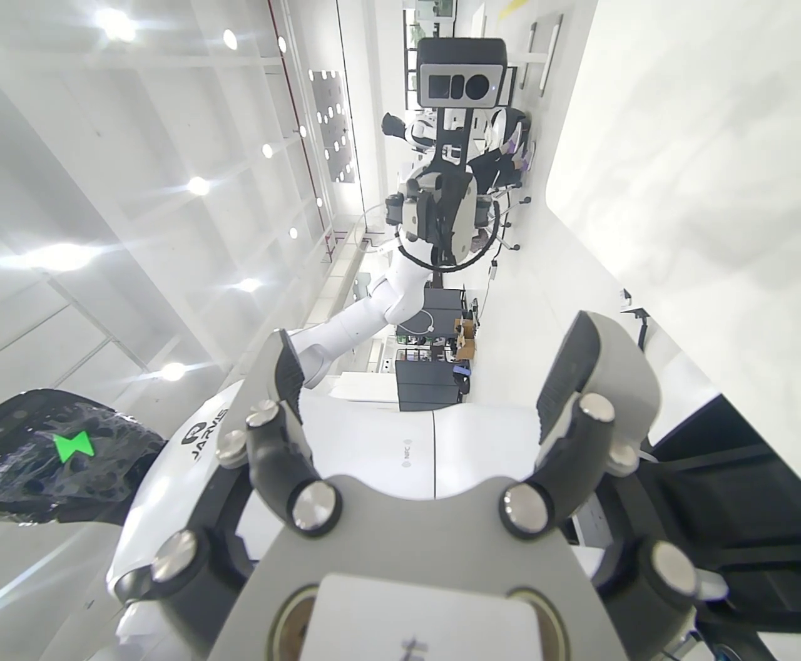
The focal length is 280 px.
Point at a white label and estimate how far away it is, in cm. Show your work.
Pixel: (360, 618)
Endpoints: (311, 617), (535, 617)
Span in pixels = 535 - 311 = 224 px
Physical span ≈ 3.6 cm
Distance = focal length · physical span / span in pixels = 280 · 3.6 / 224 = 4.5 cm
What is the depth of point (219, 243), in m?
4.594
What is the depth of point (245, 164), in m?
4.944
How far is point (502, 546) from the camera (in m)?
0.052
